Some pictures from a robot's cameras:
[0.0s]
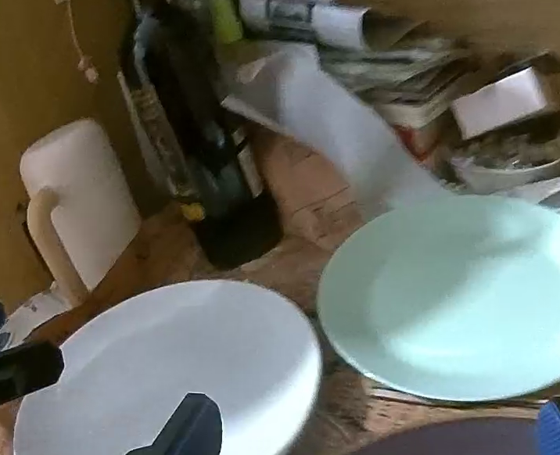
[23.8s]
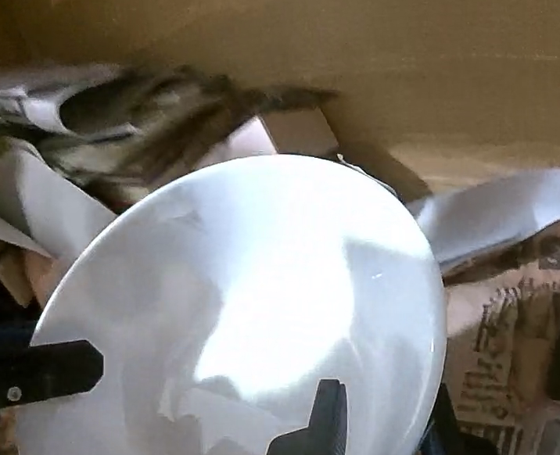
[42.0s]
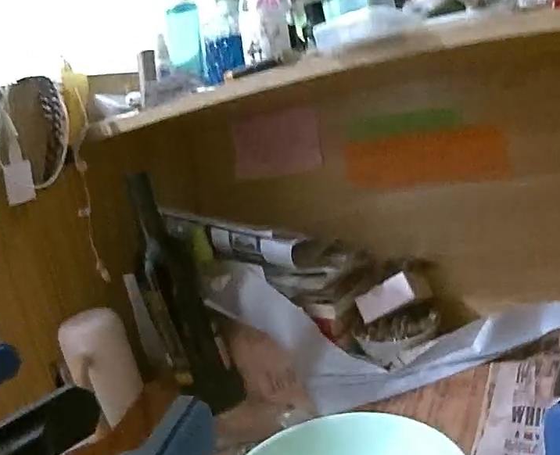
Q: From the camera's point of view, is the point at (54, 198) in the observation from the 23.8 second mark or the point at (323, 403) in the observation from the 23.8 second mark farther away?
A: When the point at (323, 403) in the observation from the 23.8 second mark and the point at (54, 198) in the observation from the 23.8 second mark are compared by camera distance, the farther is the point at (54, 198) in the observation from the 23.8 second mark.
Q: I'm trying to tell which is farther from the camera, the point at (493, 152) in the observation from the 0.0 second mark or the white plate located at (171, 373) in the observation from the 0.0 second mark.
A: Of the point at (493, 152) in the observation from the 0.0 second mark and the white plate located at (171, 373) in the observation from the 0.0 second mark, the more distant from the viewpoint is the point at (493, 152) in the observation from the 0.0 second mark.
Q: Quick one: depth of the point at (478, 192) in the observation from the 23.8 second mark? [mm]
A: Measured from the camera, the point at (478, 192) in the observation from the 23.8 second mark is 267 millimetres away.
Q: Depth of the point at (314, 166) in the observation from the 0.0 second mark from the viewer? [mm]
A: The camera sees the point at (314, 166) in the observation from the 0.0 second mark at a depth of 361 millimetres.
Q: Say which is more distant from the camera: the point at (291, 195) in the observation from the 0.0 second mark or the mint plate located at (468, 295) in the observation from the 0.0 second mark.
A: Of the two, the point at (291, 195) in the observation from the 0.0 second mark and the mint plate located at (468, 295) in the observation from the 0.0 second mark, the farther is the point at (291, 195) in the observation from the 0.0 second mark.
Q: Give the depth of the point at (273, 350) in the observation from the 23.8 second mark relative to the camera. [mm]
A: The depth at the point at (273, 350) in the observation from the 23.8 second mark is 170 millimetres.
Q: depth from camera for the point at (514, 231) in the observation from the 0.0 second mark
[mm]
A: The picture puts the point at (514, 231) in the observation from the 0.0 second mark at a depth of 310 millimetres.
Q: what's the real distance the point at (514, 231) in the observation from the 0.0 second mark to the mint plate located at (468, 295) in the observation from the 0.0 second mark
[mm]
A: Between the point at (514, 231) in the observation from the 0.0 second mark and the mint plate located at (468, 295) in the observation from the 0.0 second mark, the distance is 72 millimetres.
